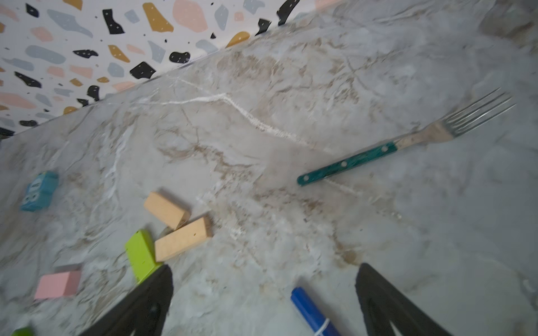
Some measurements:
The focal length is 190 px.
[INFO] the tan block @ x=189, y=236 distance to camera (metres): 0.241
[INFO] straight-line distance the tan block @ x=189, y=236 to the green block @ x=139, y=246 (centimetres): 8.0
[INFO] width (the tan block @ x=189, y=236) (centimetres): 2.8
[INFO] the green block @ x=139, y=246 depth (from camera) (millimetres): 257
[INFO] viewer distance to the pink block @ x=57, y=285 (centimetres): 27.2
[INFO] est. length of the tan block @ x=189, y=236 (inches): 3.2
